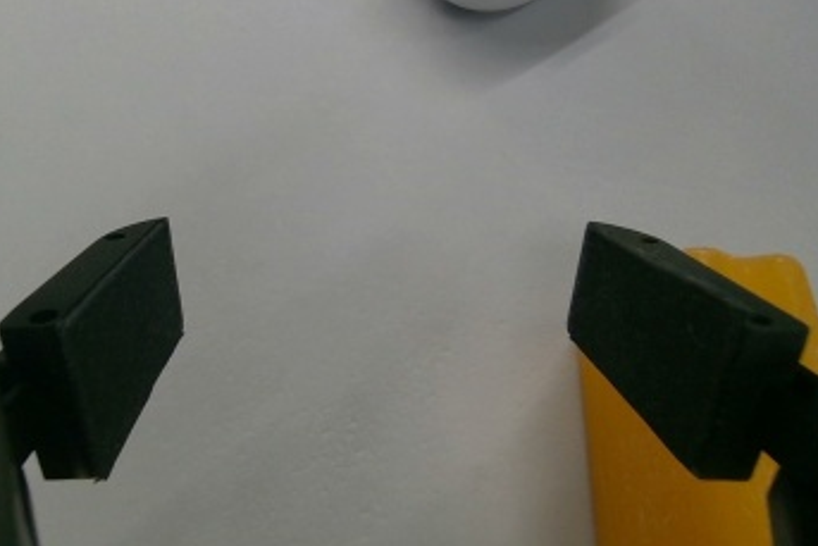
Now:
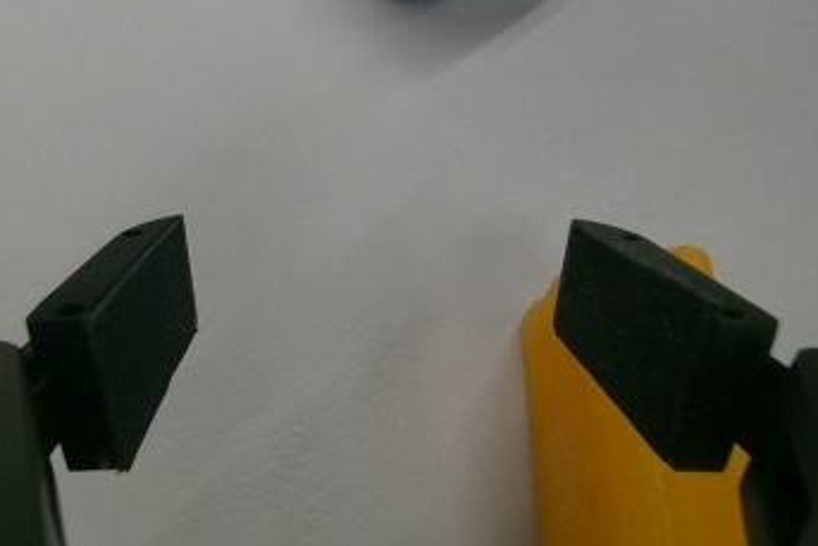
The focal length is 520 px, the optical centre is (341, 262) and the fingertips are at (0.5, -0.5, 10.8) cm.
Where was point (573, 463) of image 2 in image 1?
[649, 469]
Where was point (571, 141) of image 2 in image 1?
[620, 160]
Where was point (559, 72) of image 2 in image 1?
[610, 94]
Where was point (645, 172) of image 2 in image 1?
[693, 194]
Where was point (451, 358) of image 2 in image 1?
[506, 364]
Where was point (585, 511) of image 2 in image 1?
[671, 517]
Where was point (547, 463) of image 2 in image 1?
[613, 470]
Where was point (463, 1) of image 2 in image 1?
[520, 20]
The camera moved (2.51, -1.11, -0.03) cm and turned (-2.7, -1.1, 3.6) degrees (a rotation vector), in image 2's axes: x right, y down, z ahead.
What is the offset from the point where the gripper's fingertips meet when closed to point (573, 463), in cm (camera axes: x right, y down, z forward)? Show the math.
Match in image 1: (649, 469)
Lens distortion: small
Corrected for the turn = (649, 469) rotated by (2.7, 1.1, -3.6) degrees = (669, 424)
Disparity in x = 669 - 573 = 96 px
Pixels from centre = 669 - 341 = 328 px
Depth = (focal length * move right - pixels from centre * move ahead) / disparity = (520 * 2.51 - 328 * (-0.03)) / 96 = (1305.2 - (-9.84)) / 96 = 1315.04 / 96 = 13.7 cm
Right of the camera = (x - centre x) * depth / focal length = (573 - 341) * 13.7 / 520 = 6.1 cm
Down from the camera = (y - centre y) * depth / focal length = (463 - 262) * 13.7 / 520 = 5.3 cm
From the fingertips = (right, down, depth) - fingertips = (6.1, 5.3, 13.7) - (0.5, -0.5, 10.8) = (5.6, 5.8, 2.9) cm
Would the fingertips close on that exact spot? no
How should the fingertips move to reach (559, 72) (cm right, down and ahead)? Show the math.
Match in image 1: (610, 94)
Lens distortion: small
Corrected for the turn = (610, 94) rotated by (2.7, 1.1, -3.6) degrees = (615, 47)
Disparity in x = 615 - 559 = 56 px
Pixels from centre = 615 - 341 = 274 px
Depth = (focal length * move right - pixels from centre * move ahead) / disparity = (520 * 2.51 - 274 * (-0.03)) / 56 = (1305.2 - (-8.22)) / 56 = 1313.42 / 56 = 23.5 cm
Right of the camera = (x - centre x) * depth / focal length = (559 - 341) * 23.5 / 520 = 9.9 cm
Down from the camera = (y - centre y) * depth / focal length = (72 - 262) * 23.5 / 520 = -8.6 cm
From the fingertips = (right, down, depth) - fingertips = (9.9, -8.6, 23.5) - (0.5, -0.5, 10.8) = (9.4, -8.1, 12.7) cm
Would the fingertips close on that exact spot? no
